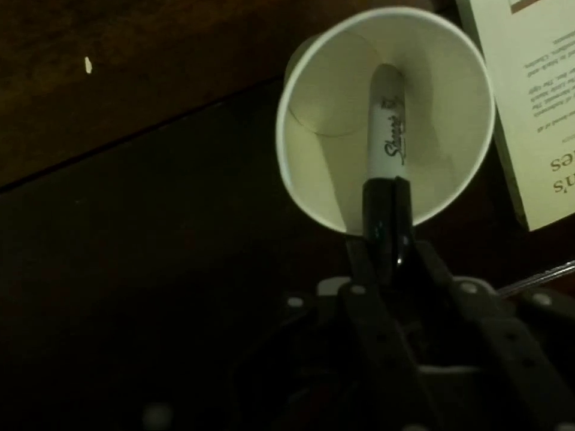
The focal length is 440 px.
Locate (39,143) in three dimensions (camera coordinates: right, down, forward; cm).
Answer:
(-14.9, -4.4, 27.4)

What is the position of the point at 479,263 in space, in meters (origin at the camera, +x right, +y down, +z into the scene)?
(0.152, 0.038, 0.340)

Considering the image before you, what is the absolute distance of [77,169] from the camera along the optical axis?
28.1 centimetres

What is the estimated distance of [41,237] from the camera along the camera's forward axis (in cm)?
29.9

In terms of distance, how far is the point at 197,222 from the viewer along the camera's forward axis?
304mm

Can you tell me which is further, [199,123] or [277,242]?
[277,242]

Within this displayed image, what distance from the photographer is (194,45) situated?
0.258 m

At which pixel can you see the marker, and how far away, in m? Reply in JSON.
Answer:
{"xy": [387, 128], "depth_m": 0.186}

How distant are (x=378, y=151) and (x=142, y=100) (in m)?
0.157

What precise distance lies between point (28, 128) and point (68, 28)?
0.064m

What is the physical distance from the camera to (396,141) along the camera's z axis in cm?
18.2

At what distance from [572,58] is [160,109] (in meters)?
0.251

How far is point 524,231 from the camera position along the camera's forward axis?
330mm

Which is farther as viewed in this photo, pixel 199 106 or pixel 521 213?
pixel 521 213

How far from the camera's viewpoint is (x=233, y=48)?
0.260 metres

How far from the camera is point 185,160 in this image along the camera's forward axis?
0.284m

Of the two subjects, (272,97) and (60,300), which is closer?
(272,97)

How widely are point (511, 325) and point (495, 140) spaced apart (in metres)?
0.226
